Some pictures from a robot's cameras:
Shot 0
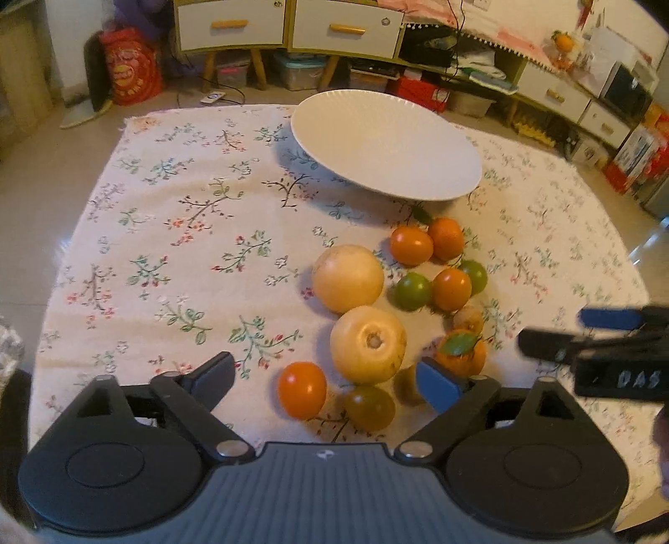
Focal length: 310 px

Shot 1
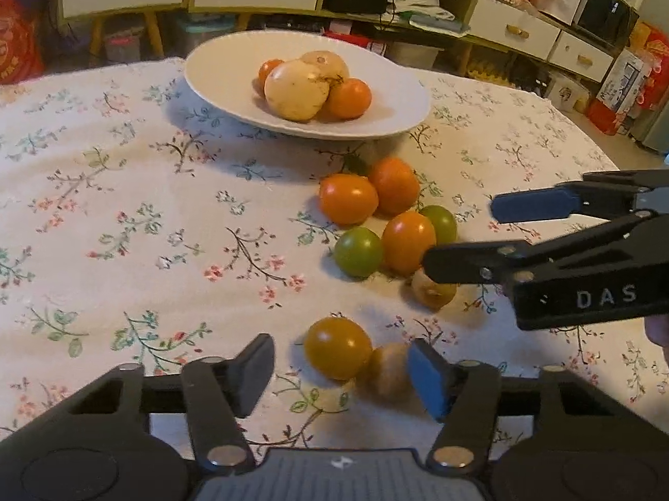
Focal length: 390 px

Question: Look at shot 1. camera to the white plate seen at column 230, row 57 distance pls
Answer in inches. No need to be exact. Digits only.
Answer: 12

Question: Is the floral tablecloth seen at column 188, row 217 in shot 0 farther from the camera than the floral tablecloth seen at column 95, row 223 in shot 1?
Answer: yes

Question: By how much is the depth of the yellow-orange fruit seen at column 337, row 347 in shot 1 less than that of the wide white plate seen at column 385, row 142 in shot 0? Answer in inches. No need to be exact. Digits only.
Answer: 7

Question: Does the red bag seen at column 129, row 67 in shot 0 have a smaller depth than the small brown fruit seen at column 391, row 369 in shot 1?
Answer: no

